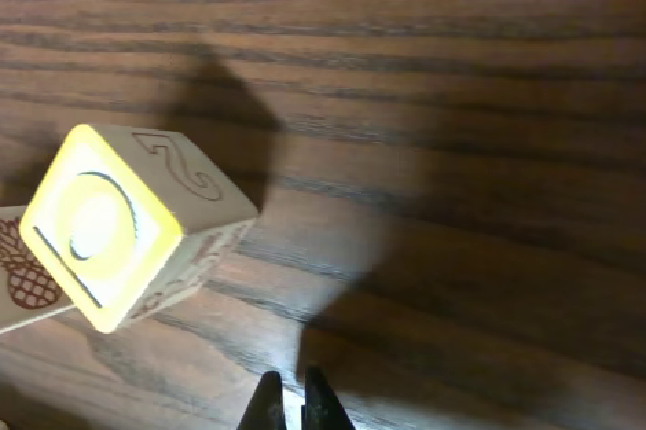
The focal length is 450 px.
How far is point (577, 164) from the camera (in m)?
0.08
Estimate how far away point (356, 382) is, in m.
0.10
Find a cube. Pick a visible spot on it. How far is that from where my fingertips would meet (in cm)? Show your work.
Where the fingertips would meet: at (279, 408), depth ≈ 9.5 cm
Cube: at (136, 219), depth ≈ 7.7 cm
Forward = object depth − fingertip depth = 7.7 − 9.5 = -1.8 cm
Right of the fingertips ≈ -2.5 cm
Down from the fingertips ≈ -3.9 cm
Total distance = √(forward² + right² + down²) = √((-1.8)² + (-2.5)² + (-3.9)²) = 5.0 cm
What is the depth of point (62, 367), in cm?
13.6
